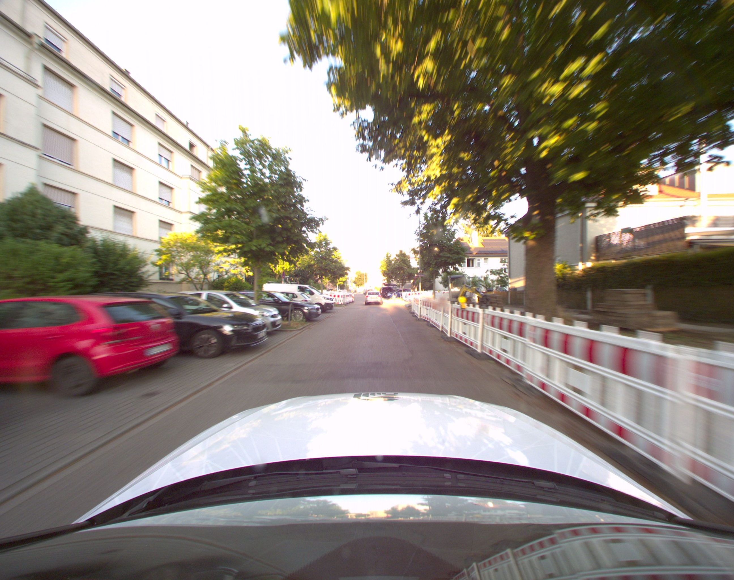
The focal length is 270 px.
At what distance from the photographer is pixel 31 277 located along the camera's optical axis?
885cm

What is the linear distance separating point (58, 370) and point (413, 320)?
11524 mm

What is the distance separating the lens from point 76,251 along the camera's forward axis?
9936mm

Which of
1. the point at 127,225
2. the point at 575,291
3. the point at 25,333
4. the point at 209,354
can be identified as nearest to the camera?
the point at 25,333

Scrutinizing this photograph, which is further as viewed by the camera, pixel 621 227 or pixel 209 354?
pixel 621 227

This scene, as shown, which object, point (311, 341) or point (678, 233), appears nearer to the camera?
point (311, 341)

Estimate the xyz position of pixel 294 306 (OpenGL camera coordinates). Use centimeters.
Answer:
(-358, -84, -1265)

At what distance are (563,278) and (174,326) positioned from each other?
16.3 m

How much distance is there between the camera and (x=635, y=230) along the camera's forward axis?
1299 cm

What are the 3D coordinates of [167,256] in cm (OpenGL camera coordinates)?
(-1359, 212, -1827)

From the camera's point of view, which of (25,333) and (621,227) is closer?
(25,333)

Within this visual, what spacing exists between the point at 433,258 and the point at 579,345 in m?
20.3

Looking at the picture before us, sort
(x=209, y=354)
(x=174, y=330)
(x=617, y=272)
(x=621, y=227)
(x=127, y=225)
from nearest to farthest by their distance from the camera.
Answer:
1. (x=174, y=330)
2. (x=209, y=354)
3. (x=617, y=272)
4. (x=621, y=227)
5. (x=127, y=225)

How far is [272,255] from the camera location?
44.3 feet

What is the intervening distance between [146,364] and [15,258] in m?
9.01

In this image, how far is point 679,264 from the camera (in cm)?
872

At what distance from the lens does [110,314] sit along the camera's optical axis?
4287 mm

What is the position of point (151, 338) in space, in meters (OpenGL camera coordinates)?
(-3.81, -0.85, -4.75)

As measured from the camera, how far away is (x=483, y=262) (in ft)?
124

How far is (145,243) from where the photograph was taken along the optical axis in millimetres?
20120

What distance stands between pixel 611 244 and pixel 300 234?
15.7 m

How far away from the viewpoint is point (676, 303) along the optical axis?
8.88m

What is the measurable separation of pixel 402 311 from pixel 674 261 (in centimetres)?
1297
